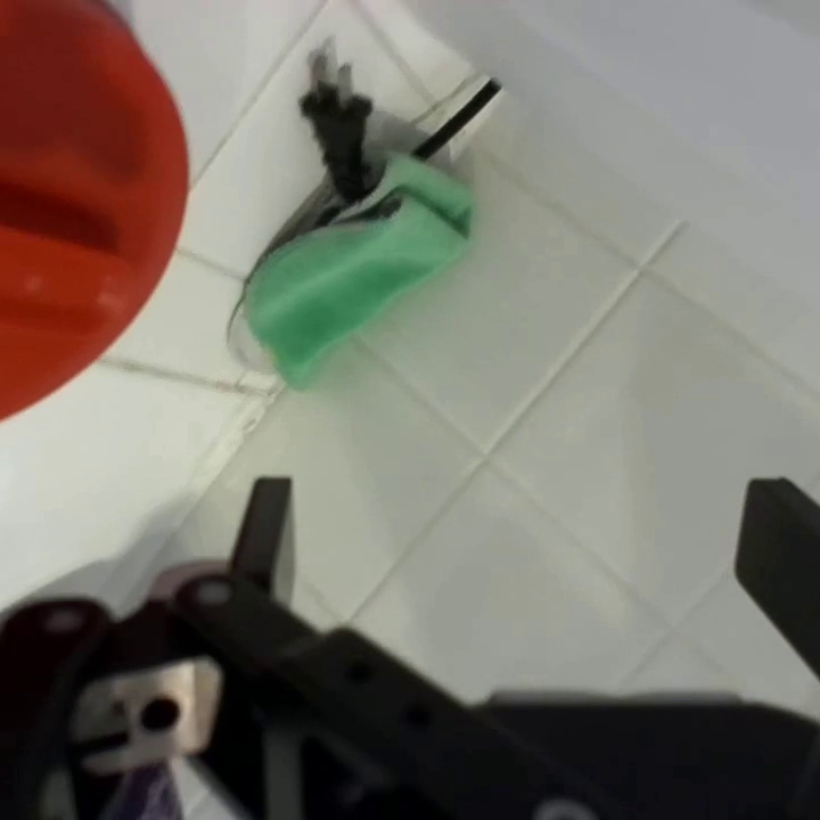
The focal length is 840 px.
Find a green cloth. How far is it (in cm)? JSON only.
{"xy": [325, 283], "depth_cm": 36.1}
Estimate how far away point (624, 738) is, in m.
0.090
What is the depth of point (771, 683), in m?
0.337
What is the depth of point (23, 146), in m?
0.201
